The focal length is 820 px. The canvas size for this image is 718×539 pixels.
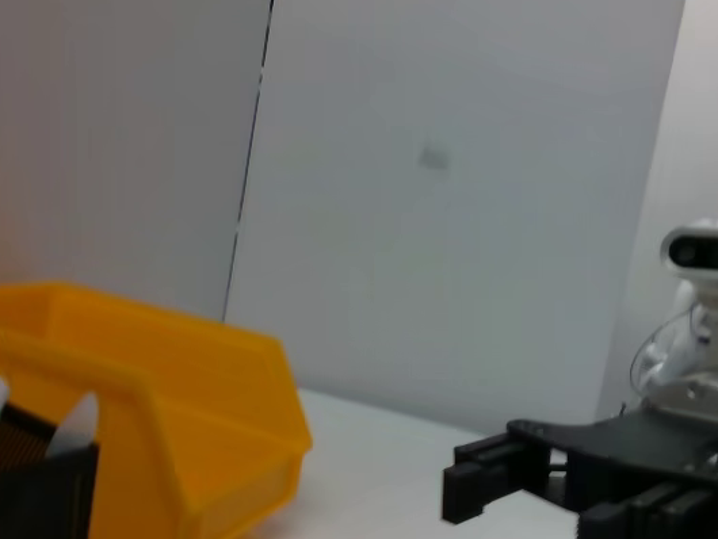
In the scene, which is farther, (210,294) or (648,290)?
(648,290)

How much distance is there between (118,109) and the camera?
2.094 ft

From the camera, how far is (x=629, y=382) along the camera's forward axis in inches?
84.33

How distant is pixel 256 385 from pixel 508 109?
437 millimetres

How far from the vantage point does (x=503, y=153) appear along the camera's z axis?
32.47 inches

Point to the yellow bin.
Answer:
[174, 415]

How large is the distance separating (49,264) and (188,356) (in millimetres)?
143

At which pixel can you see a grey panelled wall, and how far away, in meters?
[457, 156], 0.834 meters

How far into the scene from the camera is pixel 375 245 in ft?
2.814

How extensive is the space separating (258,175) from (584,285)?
1.163ft

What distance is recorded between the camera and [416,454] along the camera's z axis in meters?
0.719

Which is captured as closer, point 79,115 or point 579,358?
point 79,115

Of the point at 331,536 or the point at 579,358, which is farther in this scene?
the point at 579,358

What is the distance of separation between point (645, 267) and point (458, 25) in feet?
5.469

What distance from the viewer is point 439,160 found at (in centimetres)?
83.7

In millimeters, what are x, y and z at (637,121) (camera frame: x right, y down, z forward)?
(265, -141, 801)

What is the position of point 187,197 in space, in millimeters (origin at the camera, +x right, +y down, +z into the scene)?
(-161, -68, 773)

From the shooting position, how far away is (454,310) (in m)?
0.846

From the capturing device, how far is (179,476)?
399mm
